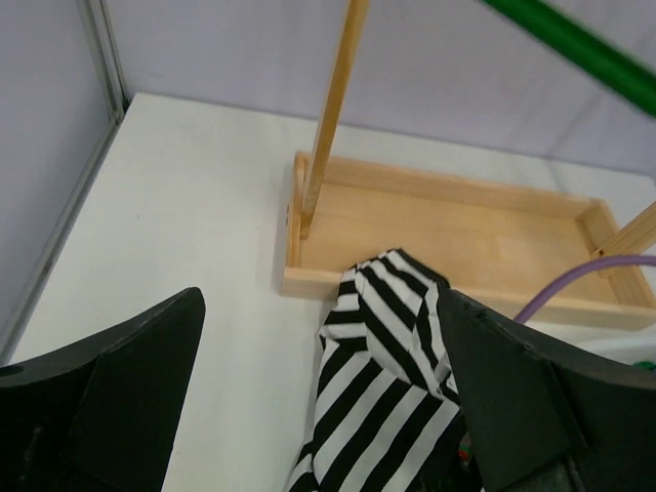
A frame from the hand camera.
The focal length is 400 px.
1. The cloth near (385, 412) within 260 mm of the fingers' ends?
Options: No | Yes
No
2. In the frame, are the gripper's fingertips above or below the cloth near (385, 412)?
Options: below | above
above
